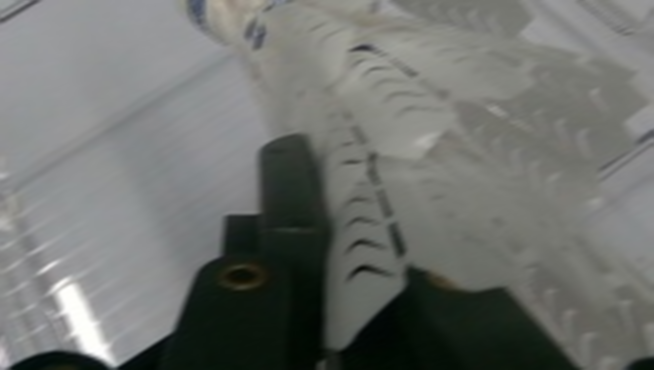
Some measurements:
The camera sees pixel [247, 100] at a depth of 10.1 in.
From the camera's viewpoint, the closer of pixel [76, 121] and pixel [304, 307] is pixel [304, 307].
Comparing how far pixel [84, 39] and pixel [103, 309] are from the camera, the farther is pixel [84, 39].
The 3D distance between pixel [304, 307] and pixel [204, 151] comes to 7.0 in.
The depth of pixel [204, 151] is 9.7 in.
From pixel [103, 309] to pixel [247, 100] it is 4.2 in.
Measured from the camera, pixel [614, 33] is 10.0 in away.
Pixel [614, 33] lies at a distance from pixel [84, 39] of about 9.6 in.
